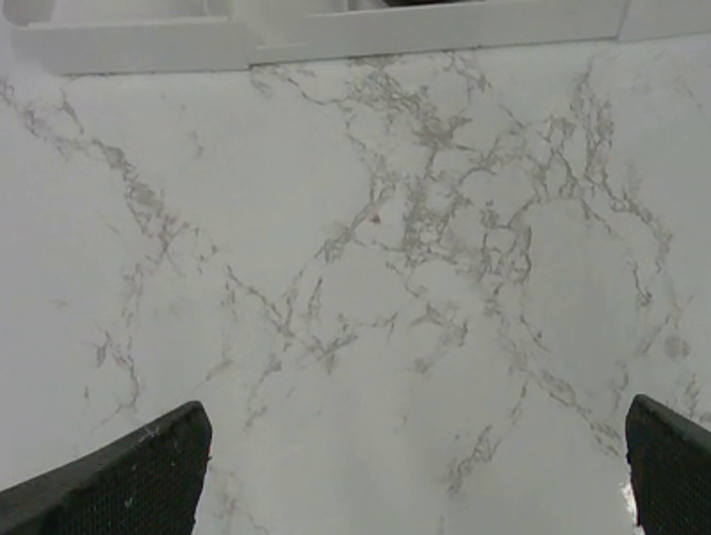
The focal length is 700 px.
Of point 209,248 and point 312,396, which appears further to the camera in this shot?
point 209,248

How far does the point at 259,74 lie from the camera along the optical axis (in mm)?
445

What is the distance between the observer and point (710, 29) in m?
0.41

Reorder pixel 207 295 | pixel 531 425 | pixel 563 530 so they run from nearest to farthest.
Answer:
pixel 563 530 → pixel 531 425 → pixel 207 295

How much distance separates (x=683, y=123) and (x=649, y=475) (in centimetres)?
32.6

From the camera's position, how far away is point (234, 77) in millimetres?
446

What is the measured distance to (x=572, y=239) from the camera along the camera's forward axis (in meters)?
0.38

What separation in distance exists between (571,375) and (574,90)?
173 millimetres

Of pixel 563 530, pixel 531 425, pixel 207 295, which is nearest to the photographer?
pixel 563 530

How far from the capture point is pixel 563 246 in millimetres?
378

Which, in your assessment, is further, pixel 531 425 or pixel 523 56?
pixel 523 56

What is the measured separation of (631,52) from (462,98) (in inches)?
4.21

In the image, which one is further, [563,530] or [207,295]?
[207,295]

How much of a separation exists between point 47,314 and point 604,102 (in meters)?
0.34

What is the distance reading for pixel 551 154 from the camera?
0.40 metres

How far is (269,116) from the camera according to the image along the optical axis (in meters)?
0.43

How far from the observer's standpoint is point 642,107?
0.40 m

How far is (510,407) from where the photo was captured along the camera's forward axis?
13.76 inches

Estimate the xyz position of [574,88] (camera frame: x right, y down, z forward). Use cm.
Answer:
(13.0, -10.6, 41.4)

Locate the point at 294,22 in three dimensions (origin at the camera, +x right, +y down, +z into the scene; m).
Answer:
(-0.036, -0.151, 0.450)

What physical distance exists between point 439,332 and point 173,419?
9.73 inches

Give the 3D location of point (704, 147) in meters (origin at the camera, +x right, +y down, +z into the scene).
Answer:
(0.200, -0.069, 0.389)

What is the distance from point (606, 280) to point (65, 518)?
0.33 metres
